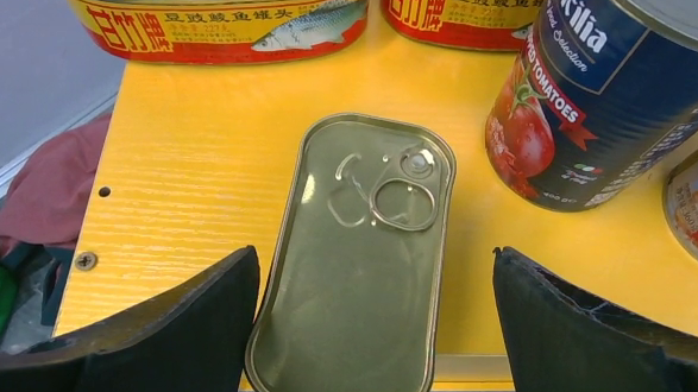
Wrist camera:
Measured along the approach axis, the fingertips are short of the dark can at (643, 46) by 3.4 centimetres.
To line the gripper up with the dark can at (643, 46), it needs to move 7.5 centimetres to the right.
